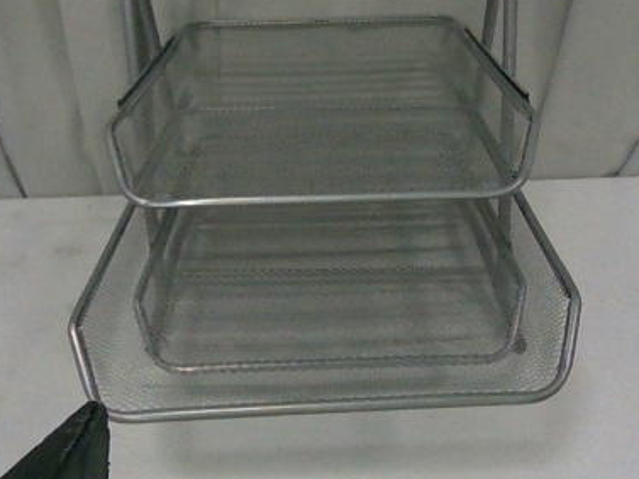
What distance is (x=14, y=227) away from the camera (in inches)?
27.87

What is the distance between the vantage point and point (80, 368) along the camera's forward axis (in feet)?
1.11

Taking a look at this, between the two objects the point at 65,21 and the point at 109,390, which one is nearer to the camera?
the point at 109,390

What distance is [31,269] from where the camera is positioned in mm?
634

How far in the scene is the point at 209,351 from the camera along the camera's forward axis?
526 millimetres

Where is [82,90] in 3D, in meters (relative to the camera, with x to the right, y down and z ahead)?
(-0.241, -0.151, 0.679)

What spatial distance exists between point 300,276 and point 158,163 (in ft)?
0.63

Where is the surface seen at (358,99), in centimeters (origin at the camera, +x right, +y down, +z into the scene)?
(4.1, -14.9, 72.2)

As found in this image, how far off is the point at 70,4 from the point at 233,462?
1.498 ft

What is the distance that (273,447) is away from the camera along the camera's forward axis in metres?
0.44

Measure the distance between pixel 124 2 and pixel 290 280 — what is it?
0.875 ft

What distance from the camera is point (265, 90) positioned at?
2.335 feet

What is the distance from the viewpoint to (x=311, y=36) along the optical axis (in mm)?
683

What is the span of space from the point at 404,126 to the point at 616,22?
0.760 ft

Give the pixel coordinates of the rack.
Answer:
(319,205)

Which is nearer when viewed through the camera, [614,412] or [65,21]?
[614,412]

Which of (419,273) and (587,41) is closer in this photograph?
(419,273)

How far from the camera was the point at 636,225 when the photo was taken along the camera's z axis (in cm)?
68.1
